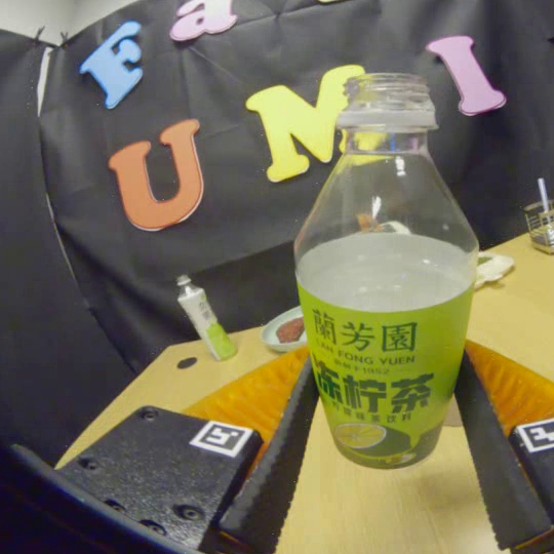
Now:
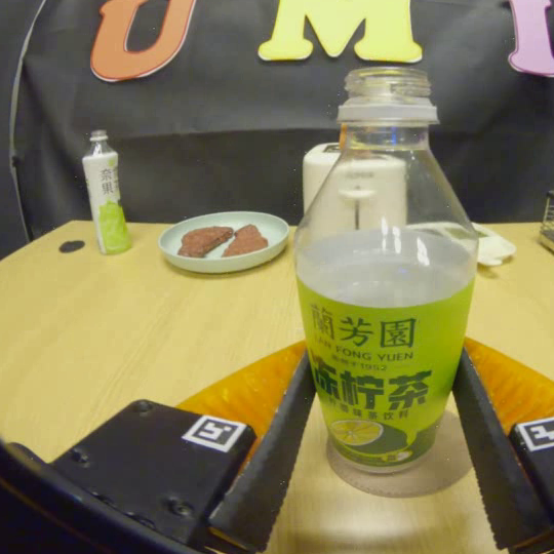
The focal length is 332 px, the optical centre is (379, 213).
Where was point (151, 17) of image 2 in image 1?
[162, 166]
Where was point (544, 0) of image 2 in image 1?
[466, 40]
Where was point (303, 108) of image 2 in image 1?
hidden
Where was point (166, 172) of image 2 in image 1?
[234, 290]
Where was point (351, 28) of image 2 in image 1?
[327, 135]
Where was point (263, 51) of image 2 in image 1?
[271, 175]
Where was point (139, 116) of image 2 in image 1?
[194, 254]
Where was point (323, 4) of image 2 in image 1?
[299, 118]
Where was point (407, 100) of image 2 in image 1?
moved
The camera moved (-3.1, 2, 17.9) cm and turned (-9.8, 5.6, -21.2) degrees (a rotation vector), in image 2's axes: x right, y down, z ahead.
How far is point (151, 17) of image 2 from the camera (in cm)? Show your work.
In image 1: (162, 166)
Lens distortion: too large to triangulate
Depth by eye ≈ 44.9 cm
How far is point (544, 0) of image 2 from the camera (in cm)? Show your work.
In image 1: (466, 40)
Lens distortion: too large to triangulate
Depth by eye ≈ 56.2 cm
